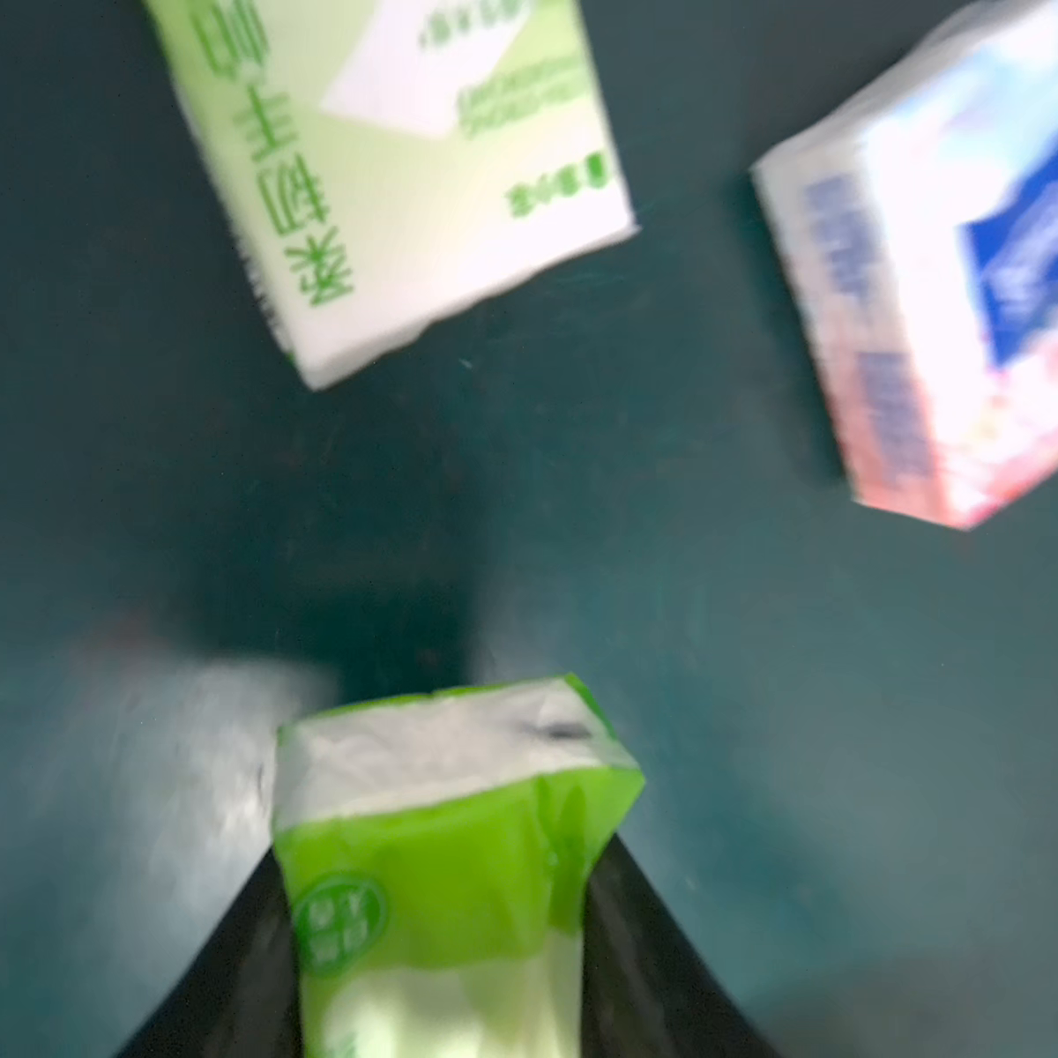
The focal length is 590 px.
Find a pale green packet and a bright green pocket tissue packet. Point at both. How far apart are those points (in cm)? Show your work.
Pale green packet: at (390, 175), depth ≈ 7.6 cm
Bright green pocket tissue packet: at (435, 823), depth ≈ 7.3 cm
Gap in the image plane ≈ 7.6 cm
Depth gap = 7.6 - 7.3 = 0.3 cm
Total distance = √(gap in the image plane² + depth gap²) = √(7.6² + 0.3²) = 7.6 cm
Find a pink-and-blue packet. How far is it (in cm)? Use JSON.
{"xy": [959, 266], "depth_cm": 10.1}
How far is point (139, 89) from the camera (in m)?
0.089
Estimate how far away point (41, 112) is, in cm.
8.6
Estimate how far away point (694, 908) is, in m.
0.159
